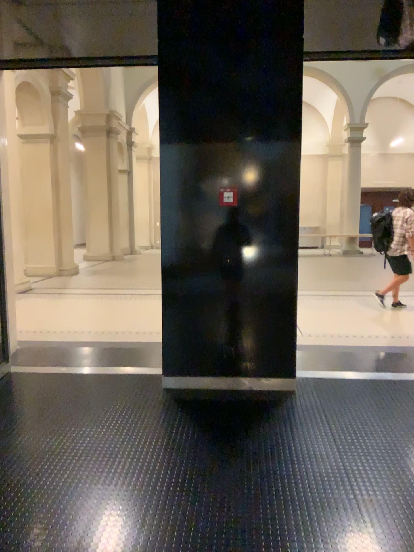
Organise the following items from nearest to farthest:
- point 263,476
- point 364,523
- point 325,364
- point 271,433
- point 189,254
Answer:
1. point 364,523
2. point 263,476
3. point 271,433
4. point 189,254
5. point 325,364

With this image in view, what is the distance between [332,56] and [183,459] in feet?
10.2

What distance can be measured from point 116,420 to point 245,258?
144 centimetres

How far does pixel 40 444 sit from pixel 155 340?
201 cm

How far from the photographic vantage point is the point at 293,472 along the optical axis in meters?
2.48

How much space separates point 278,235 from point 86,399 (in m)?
1.85

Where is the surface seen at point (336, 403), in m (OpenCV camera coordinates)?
(0.92, 0.92, 3.30)

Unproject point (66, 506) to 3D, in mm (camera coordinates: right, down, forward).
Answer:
(-677, 1115, 2215)

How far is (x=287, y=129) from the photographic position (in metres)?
3.28

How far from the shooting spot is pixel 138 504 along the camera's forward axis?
222 centimetres

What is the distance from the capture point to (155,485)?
2.37 meters

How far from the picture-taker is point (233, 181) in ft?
11.0

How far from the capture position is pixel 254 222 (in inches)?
133

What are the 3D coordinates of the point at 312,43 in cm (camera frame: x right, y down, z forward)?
(82, -180, 359)

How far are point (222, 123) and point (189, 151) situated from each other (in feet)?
1.00

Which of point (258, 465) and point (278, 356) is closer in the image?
point (258, 465)

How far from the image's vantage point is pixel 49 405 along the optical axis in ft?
10.7

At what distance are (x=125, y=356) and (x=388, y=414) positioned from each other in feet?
8.19

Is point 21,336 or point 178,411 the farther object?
point 21,336

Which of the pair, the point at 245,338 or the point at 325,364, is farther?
the point at 325,364

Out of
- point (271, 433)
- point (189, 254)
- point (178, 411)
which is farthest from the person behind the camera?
point (189, 254)

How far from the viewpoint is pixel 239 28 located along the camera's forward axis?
3238mm

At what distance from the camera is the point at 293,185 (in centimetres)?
335
